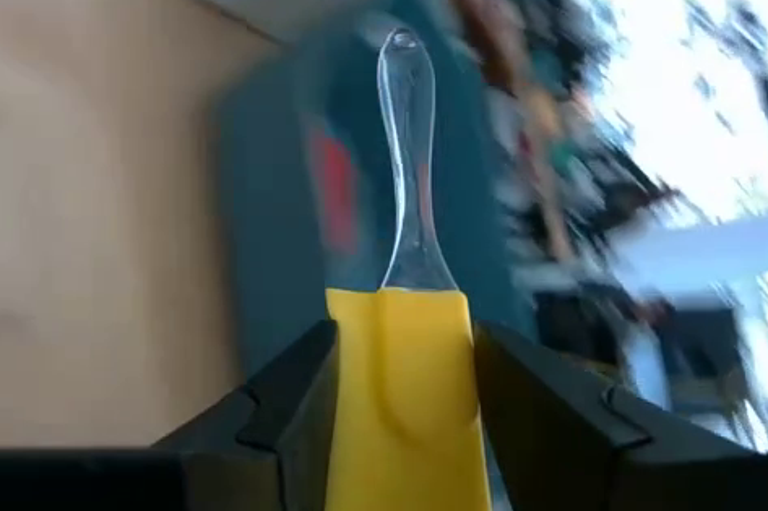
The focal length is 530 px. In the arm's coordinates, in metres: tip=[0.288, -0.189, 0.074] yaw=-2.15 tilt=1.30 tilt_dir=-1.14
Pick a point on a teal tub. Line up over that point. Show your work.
Teal tub: pixel (294, 234)
Where the gripper would land: (405, 342)
Offset right in the picture ≈ 0.012 m (measured parallel to the ground, though from here the point appears left of the landing spot)
Offset up in the picture ≈ 0.048 m
Picture right, in the arm's axes = (cos(yaw), sin(yaw)) = (cos(-2.15), sin(-2.15)) = (-0.547, -0.837)
Picture up, in the arm's axes = (-sin(yaw), cos(yaw)) = (0.837, -0.547)
Move = offset right × picture right + offset up × picture up = 0.012 × (-0.547, -0.837) + 0.048 × (0.837, -0.547) = (0.034, -0.036) m
Goal = tip + move = (0.288, -0.189) + (0.034, -0.036) = (0.322, -0.225) m
Length of the move = √(0.034² + (-0.036)²) = 0.050 m
Lined up to begin with (within 0.02 m)? 0.050 ≥ 0.02, so no
